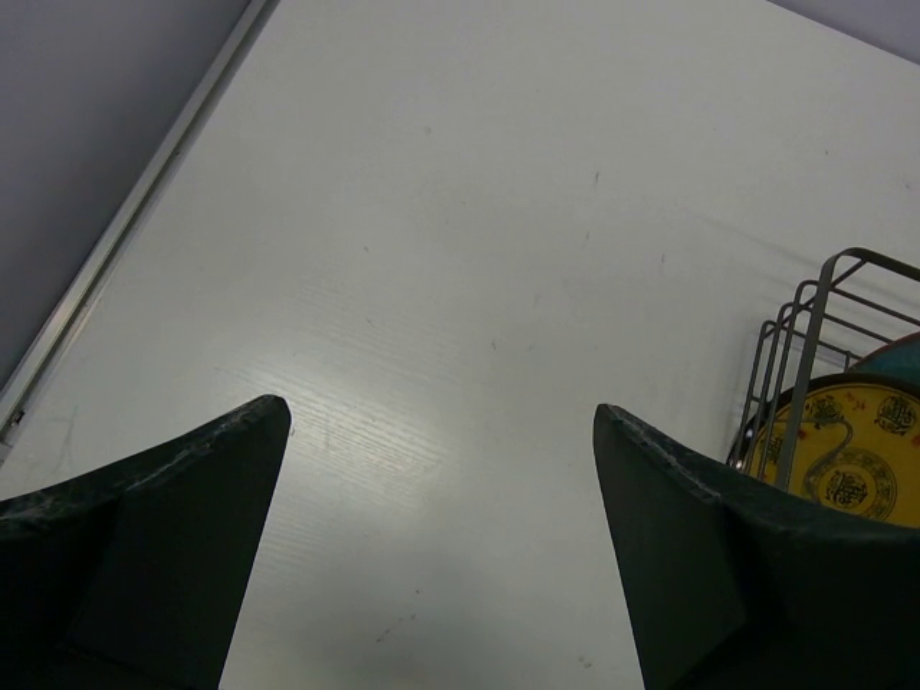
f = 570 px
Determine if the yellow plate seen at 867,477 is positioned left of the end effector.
No.
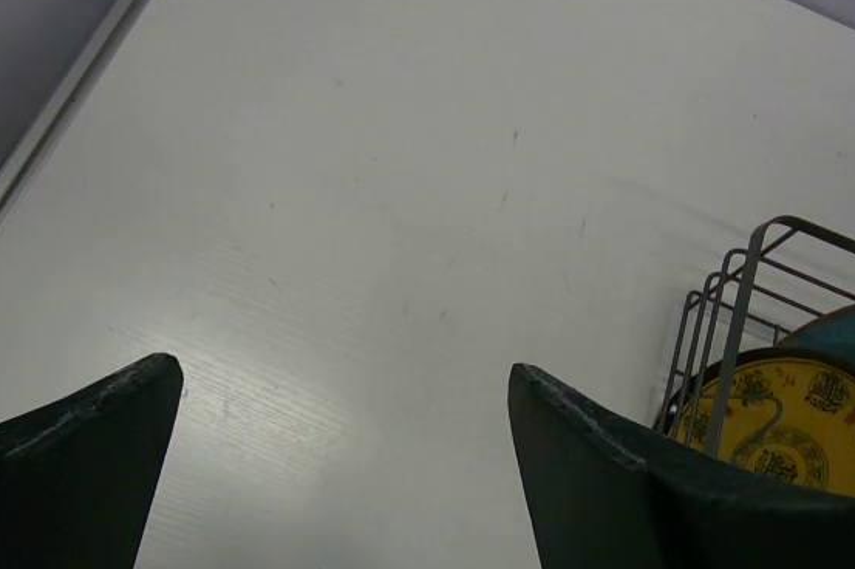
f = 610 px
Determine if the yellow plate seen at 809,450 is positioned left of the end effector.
No.
